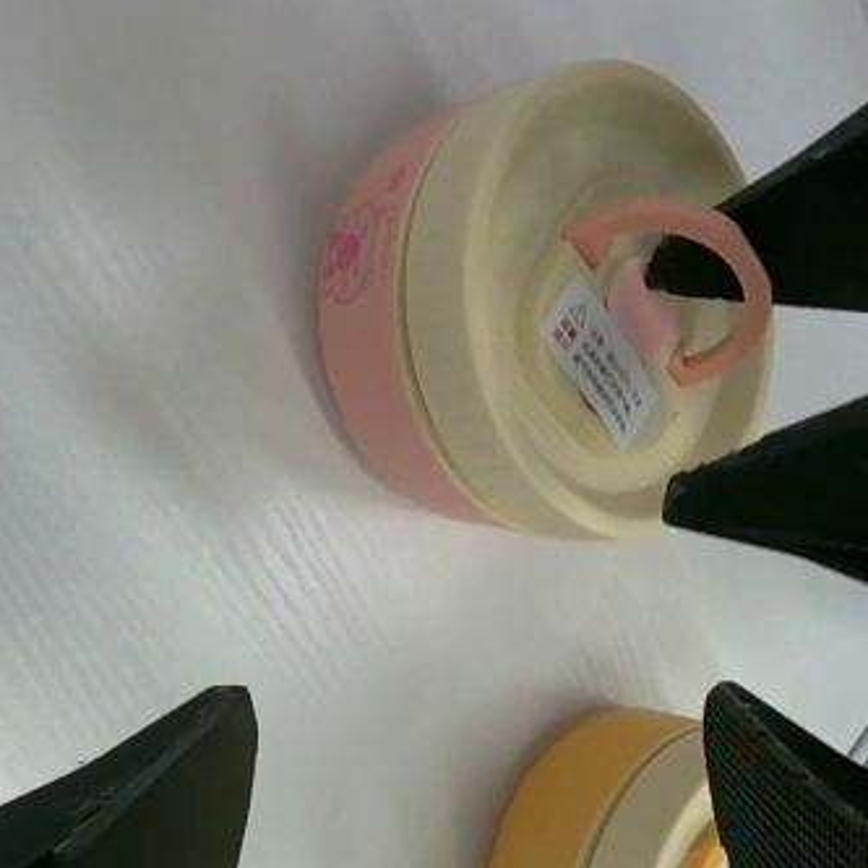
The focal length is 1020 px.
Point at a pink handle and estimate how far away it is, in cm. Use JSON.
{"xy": [668, 215], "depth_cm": 23.4}
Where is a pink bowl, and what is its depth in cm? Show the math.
Position in the image: (361, 290)
Edges: (384, 153), (412, 496)
Span in pixels = sqrt((412 - 384)^2 + (496 - 153)^2) = 344 px
True span ≈ 8.8 cm
Distance = focal length * true span / span in pixels = 1020 * 8.8 / 344 = 26.1 cm
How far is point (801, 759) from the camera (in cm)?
11.1
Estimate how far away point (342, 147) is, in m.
0.27
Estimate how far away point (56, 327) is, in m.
0.22
